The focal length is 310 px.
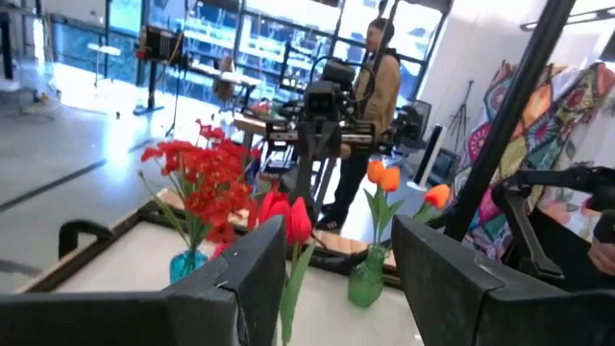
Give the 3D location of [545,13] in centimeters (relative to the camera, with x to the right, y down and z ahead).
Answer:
(42.6, -29.4, 55.9)

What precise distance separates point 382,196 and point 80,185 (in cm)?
260.9

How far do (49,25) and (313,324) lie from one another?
5819 millimetres

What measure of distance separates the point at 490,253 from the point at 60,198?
348.3cm

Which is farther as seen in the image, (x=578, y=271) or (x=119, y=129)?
(x=119, y=129)

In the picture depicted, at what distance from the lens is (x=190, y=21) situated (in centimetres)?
433.1

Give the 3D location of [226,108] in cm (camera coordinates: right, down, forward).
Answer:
(-125.7, -100.9, 462.8)

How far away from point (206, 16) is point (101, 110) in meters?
1.877

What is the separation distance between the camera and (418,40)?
456.2 centimetres

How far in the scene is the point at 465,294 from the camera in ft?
0.210

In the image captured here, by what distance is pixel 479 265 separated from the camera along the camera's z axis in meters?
0.069

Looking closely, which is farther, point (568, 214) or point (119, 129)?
point (119, 129)

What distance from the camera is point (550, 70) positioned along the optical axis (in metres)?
2.638

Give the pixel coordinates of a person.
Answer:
(382, 68)

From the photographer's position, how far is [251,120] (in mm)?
2027

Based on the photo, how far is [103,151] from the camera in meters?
2.985

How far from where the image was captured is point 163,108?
4.668m

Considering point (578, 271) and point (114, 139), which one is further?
point (114, 139)
